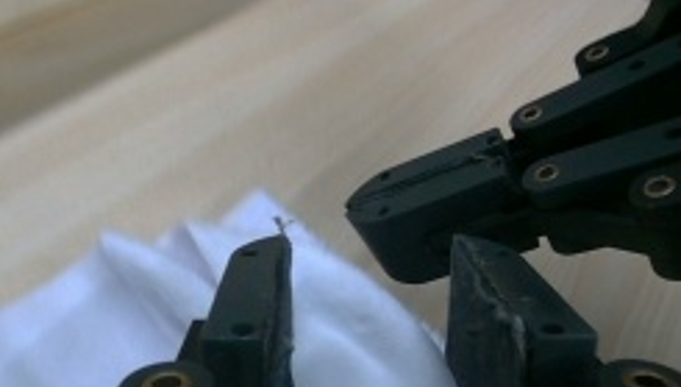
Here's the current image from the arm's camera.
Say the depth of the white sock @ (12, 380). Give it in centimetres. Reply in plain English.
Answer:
The white sock @ (12, 380) has a depth from the camera of 12.3 centimetres.
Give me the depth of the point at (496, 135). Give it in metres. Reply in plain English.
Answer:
The estimated depth of the point at (496, 135) from the camera is 0.143 metres.
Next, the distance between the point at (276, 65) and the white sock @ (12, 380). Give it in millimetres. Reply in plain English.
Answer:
The vector from the point at (276, 65) to the white sock @ (12, 380) has a length of 134 millimetres.
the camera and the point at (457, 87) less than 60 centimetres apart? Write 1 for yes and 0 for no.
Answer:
1
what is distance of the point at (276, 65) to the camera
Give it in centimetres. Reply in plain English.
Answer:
In this image, the depth of the point at (276, 65) is roughly 21.6 centimetres.
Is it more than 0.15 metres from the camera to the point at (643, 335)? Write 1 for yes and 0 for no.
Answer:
1
